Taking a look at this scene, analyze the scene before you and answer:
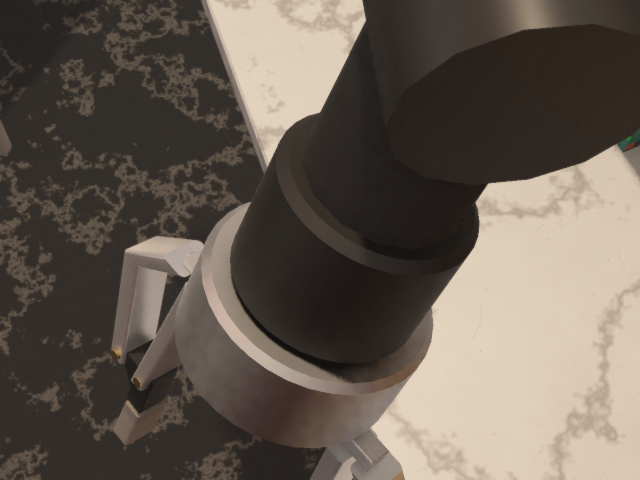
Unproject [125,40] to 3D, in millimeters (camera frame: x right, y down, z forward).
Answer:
(-313, -321, 1743)

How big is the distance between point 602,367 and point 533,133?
0.52 metres

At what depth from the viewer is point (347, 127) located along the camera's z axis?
11.18 inches

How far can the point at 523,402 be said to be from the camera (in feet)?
2.40

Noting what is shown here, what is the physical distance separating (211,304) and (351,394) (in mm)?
51

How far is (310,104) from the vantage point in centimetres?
83.4

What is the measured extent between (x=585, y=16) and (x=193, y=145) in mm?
1459

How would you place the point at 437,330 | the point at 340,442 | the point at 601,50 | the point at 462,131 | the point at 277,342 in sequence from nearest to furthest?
the point at 601,50 → the point at 462,131 → the point at 277,342 → the point at 340,442 → the point at 437,330

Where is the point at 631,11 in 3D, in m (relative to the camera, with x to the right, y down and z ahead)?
(0.067, -0.049, 0.233)

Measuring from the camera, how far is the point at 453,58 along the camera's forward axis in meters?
0.23

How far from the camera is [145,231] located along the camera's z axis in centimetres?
159.1

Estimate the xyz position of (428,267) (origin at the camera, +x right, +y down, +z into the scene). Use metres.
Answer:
(0.030, 0.008, 0.301)

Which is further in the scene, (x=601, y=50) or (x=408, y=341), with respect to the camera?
(x=408, y=341)

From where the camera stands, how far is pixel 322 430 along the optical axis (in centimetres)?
34.2

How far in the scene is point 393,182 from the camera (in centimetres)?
28.3

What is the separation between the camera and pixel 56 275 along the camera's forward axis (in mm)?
1556

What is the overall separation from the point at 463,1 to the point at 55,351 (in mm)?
1350

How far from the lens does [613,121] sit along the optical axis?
0.856 ft

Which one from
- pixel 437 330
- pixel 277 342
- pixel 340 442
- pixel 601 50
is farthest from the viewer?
pixel 437 330

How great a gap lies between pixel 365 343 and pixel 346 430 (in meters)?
0.04

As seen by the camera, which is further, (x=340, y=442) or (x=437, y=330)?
(x=437, y=330)

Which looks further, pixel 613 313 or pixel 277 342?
pixel 613 313

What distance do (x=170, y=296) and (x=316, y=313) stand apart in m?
1.25
